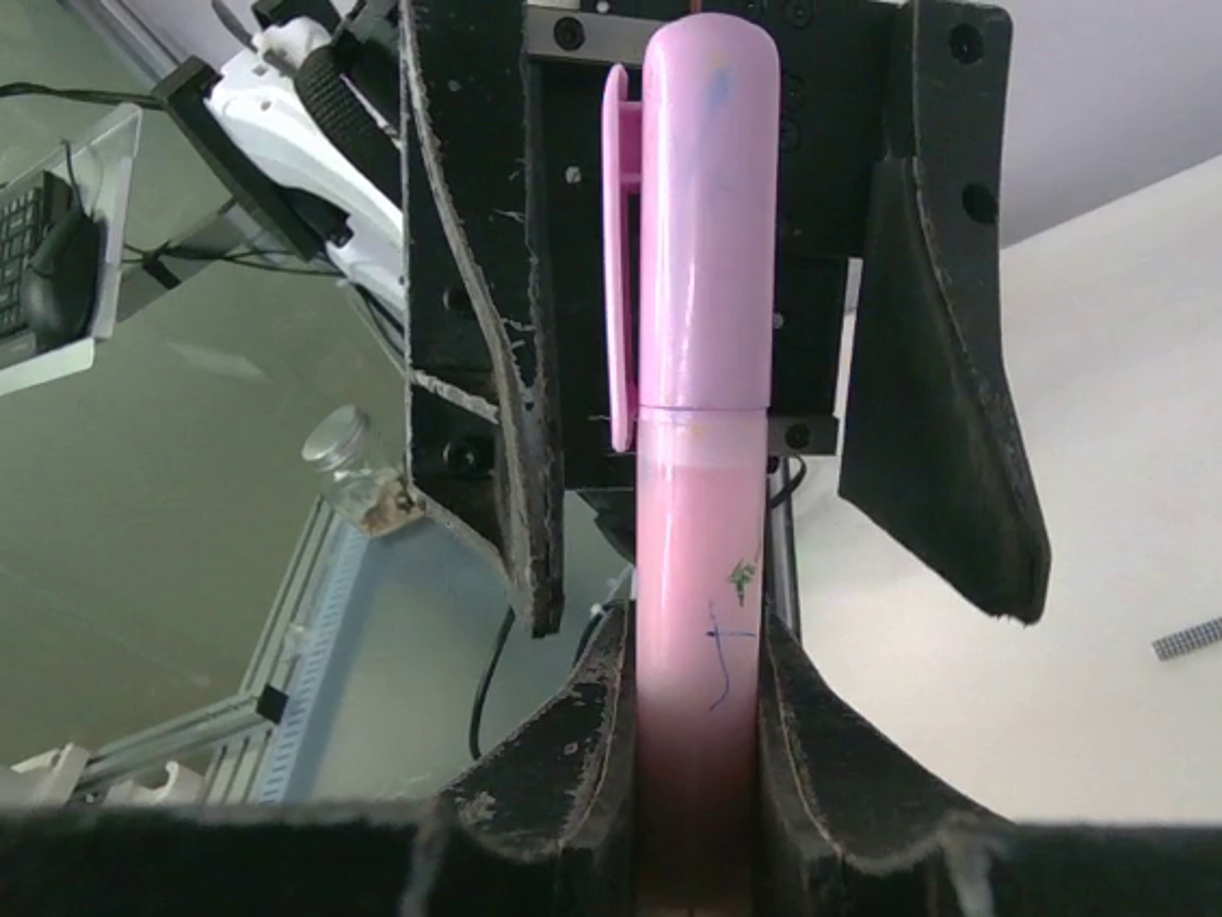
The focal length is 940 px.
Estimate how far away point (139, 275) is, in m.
0.81
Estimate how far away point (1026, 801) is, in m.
0.46
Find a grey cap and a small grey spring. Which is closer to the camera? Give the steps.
Grey cap: at (329, 444), depth ≈ 87.1 cm
Small grey spring: at (1210, 632), depth ≈ 46.2 cm
Compare the depths: 46.2 < 87.1
Answer: small grey spring
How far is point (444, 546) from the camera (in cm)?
87.4
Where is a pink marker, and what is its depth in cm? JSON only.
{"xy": [686, 141], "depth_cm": 9.3}
